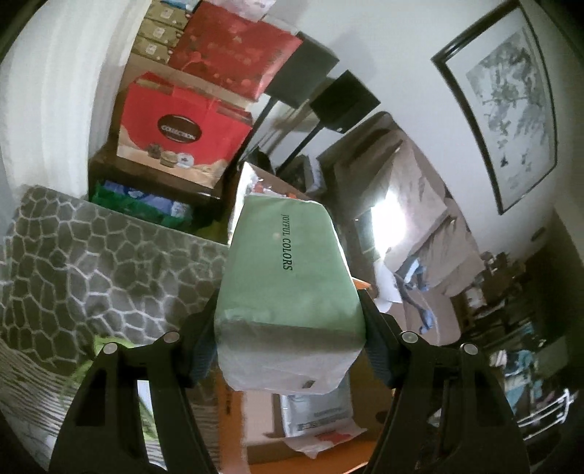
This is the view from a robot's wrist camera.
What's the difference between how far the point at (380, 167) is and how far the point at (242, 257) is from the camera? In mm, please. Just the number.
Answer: 777
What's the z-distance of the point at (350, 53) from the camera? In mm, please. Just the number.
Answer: 687
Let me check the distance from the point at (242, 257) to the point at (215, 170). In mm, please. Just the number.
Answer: 544
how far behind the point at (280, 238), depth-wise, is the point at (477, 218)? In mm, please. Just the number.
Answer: 1347
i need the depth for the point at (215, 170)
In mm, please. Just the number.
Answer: 588
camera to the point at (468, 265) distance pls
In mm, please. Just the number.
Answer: 1467
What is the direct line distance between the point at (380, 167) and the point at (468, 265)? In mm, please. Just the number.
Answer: 1378
